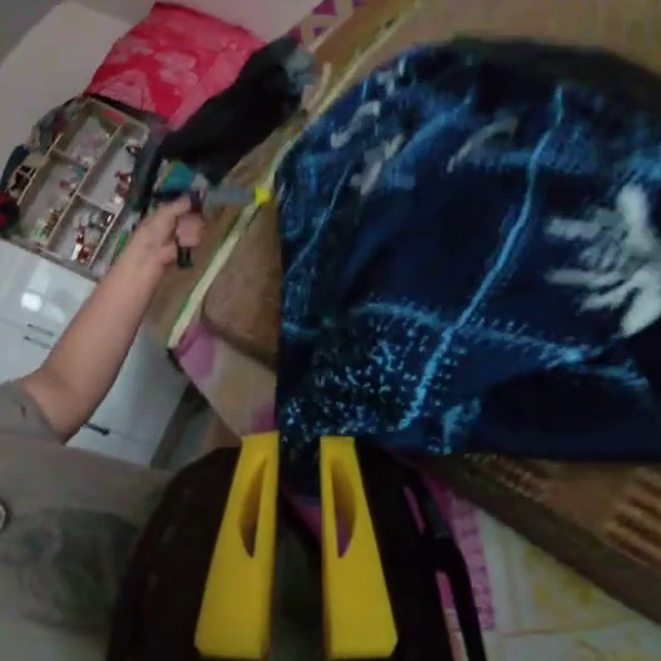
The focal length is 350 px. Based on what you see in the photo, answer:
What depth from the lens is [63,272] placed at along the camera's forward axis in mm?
2360

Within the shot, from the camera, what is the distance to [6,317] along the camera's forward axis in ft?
7.006

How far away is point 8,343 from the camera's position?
2162 millimetres

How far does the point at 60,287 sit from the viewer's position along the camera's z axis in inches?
93.00

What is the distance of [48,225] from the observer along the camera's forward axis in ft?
8.791

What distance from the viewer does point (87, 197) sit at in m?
2.811
